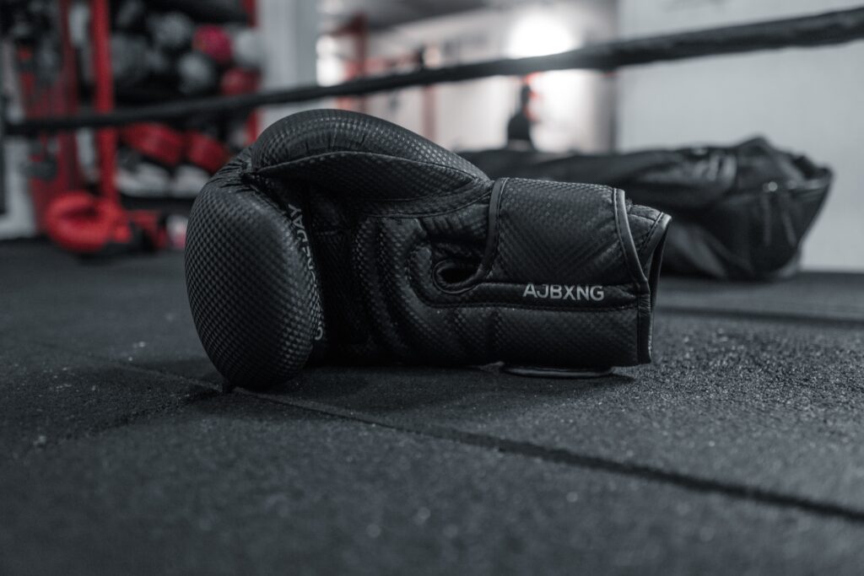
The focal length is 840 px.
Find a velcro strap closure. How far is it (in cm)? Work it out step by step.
Pixel: (562, 238)
Opposite edges: (491, 217), (638, 260)
Size in the image = √((638 − 491)² + (260 − 217)²) = 153 px
Real size ≈ 9.5 cm
Distance = focal length × real size / size in the image = 840 × 9.5 / 153 = 52.2 cm
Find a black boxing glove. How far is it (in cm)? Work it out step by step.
Pixel: (410, 258)
Opposite edges: (189, 238), (656, 282)
Size in the image = √((656 − 189)² + (282 − 238)²) = 469 px
Real size ≈ 29.3 cm
Distance = focal length × real size / size in the image = 840 × 29.3 / 469 = 52.5 cm
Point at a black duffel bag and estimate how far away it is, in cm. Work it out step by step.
Pixel: (702, 200)
Opposite edges: (461, 153), (811, 223)
Size in the image = √((811 − 461)² + (223 − 153)²) = 357 px
Real size ≈ 38.4 cm
Distance = focal length × real size / size in the image = 840 × 38.4 / 357 = 90.4 cm
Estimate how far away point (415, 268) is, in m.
0.532
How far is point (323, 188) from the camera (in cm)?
53.0
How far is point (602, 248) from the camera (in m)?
0.518
